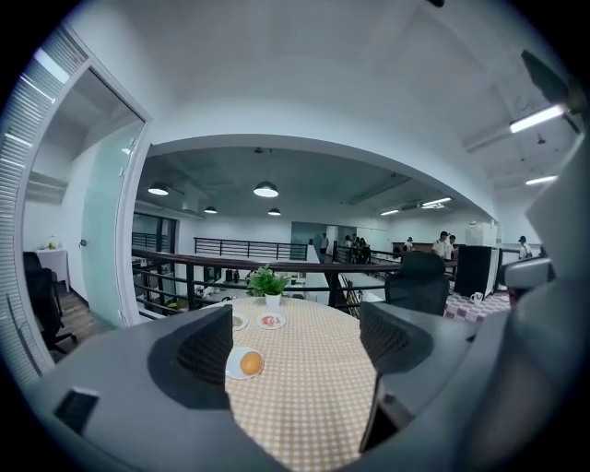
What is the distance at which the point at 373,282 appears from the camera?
4.148 meters

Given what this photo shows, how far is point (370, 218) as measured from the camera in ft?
21.818

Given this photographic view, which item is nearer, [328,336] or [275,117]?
[328,336]

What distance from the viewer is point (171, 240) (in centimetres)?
511.7

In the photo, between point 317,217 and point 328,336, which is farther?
point 317,217

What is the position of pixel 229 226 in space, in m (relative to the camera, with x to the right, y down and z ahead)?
(-3.272, -0.545, 6.439)

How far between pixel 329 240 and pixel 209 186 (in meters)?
6.143

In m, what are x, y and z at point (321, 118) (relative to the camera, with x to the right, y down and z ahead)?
(0.265, -1.231, 1.163)

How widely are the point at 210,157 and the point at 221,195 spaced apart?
3114 millimetres

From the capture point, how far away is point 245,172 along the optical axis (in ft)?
14.255

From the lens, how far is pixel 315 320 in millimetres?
715

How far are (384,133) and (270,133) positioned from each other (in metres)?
1.317

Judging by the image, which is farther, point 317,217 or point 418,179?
point 317,217

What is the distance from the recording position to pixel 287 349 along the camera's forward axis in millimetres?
475

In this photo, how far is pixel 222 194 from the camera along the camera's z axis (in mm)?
6160

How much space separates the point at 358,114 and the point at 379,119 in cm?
31.0

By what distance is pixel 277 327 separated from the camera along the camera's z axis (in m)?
0.623

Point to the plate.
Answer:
(233, 367)
